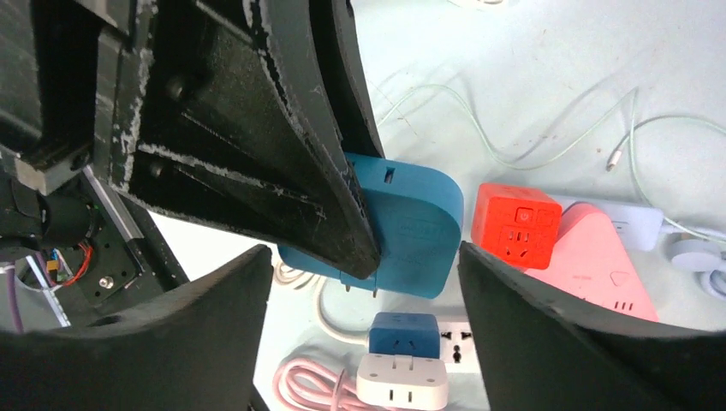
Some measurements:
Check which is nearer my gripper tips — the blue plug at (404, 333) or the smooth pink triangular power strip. The blue plug
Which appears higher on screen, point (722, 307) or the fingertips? The fingertips
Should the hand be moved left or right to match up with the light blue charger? Right
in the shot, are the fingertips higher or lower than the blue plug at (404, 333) Higher
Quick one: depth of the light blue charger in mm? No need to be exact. 109 mm
